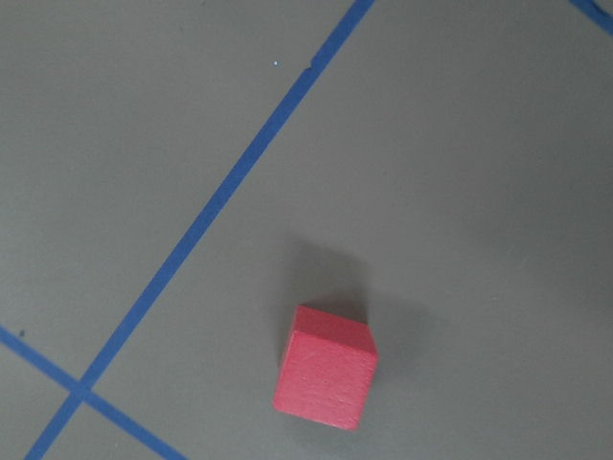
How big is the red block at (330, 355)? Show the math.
Physical span ≈ 6.7 cm
Edges: (313, 420), (341, 318)
Span in pixels = √((341 - 313)² + (420 - 318)²) = 106 px
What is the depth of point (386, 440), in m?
0.315
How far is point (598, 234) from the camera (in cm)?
29.5
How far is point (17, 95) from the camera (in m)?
0.288
